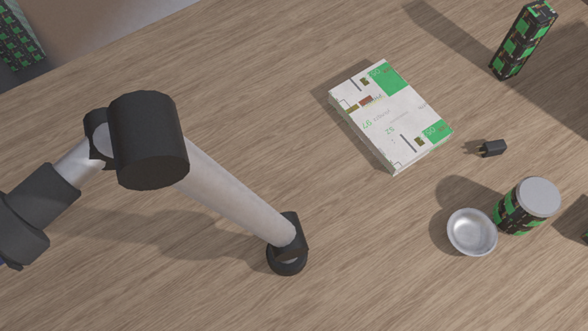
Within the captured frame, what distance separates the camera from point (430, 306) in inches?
31.26

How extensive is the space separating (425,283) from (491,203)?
0.207m

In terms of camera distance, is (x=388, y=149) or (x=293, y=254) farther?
(x=388, y=149)

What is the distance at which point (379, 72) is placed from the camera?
967 millimetres

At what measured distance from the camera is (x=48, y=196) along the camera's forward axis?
21.31 inches

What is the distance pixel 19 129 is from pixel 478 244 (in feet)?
3.034

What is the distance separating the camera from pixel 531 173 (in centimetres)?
90.2

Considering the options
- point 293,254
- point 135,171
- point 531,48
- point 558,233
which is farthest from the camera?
point 531,48

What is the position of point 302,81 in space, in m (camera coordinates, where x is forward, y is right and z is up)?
(0.996, 0.019, 0.180)

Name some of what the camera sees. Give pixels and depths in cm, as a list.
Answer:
- box [522,39]: 88.6 cm
- book [389,116]: 92.1 cm
- bowl [472,232]: 84.7 cm
- can [527,205]: 75.6 cm

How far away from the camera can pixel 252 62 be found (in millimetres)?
1018

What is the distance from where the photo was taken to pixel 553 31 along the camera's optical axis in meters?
1.055

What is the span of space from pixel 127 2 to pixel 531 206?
182.0 cm

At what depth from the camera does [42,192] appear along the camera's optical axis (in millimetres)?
539

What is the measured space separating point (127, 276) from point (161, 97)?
545mm

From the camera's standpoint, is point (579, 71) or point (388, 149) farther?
point (579, 71)

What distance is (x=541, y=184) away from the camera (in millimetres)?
772

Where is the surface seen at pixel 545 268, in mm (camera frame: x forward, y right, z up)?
(821, 446, -183)
